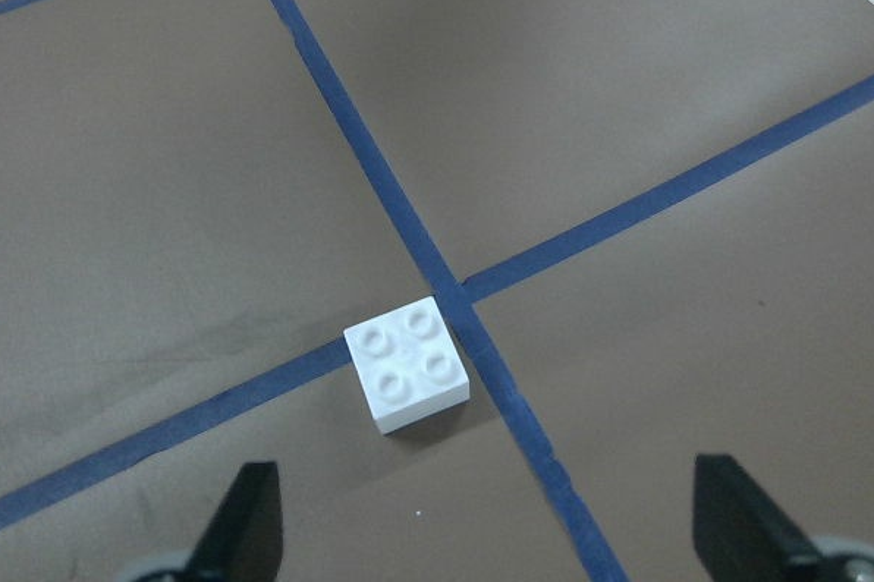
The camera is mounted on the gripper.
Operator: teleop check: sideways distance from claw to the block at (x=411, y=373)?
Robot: 19 mm to the left
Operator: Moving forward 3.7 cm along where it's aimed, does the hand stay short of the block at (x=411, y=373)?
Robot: Yes
